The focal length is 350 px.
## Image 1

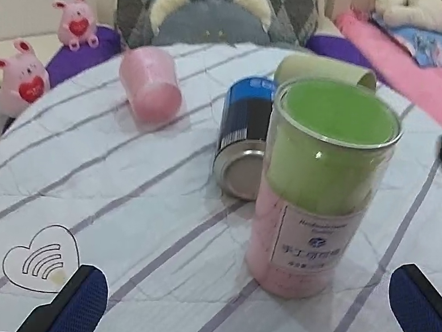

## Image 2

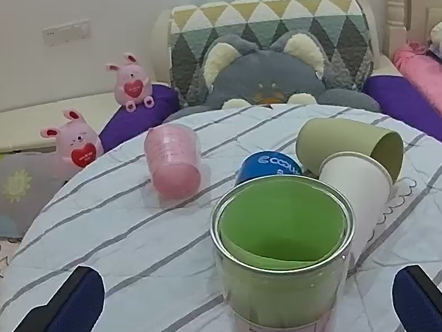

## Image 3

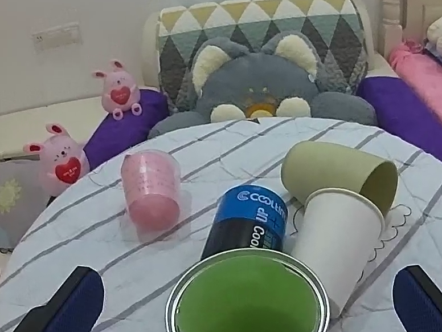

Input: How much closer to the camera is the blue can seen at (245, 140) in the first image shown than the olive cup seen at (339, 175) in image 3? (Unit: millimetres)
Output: 42 mm
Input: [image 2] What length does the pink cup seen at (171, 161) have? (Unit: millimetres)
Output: About 91 mm
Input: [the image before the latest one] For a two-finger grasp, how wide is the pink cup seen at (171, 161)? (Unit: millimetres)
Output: About 59 mm
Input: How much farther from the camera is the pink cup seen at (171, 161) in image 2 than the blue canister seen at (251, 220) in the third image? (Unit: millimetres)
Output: 87 mm
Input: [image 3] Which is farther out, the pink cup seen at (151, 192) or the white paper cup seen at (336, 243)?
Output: The pink cup
